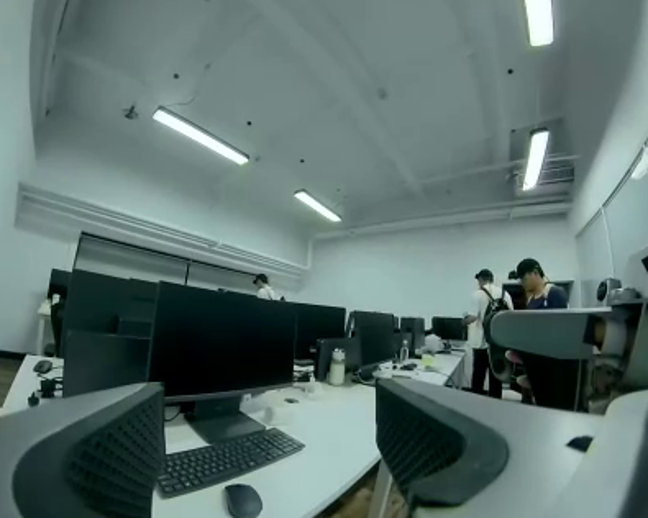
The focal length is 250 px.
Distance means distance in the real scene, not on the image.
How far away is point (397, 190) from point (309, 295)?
2875mm

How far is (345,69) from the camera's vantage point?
219.4cm

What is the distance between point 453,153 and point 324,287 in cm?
353.3

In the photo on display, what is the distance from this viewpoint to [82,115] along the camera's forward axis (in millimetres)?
2089

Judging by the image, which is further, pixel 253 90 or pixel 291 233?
pixel 291 233

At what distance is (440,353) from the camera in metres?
2.95

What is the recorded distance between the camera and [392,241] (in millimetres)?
4916

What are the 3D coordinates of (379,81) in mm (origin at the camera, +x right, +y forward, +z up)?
(655, 2364, 1913)

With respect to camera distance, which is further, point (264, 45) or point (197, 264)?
point (197, 264)

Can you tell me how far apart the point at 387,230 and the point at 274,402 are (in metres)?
4.21

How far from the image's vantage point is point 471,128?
293.7cm

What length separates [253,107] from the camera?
2629 mm

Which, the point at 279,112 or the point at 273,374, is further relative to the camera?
the point at 279,112

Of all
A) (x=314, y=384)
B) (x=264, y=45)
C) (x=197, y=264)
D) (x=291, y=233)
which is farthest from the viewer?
(x=291, y=233)

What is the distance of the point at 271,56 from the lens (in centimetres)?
202.8

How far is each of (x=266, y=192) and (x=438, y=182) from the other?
309.9 cm

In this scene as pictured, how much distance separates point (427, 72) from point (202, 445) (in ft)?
10.97

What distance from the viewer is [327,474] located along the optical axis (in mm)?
500

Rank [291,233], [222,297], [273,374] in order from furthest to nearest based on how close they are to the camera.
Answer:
[291,233] → [273,374] → [222,297]

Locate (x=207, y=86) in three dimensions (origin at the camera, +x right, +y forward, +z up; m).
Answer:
(-1.233, 2.234, 1.959)

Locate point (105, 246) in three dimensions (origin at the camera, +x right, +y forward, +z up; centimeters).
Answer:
(-302.4, 266.2, 18.4)

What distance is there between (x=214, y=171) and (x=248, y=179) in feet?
2.00

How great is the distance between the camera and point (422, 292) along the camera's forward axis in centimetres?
441.8
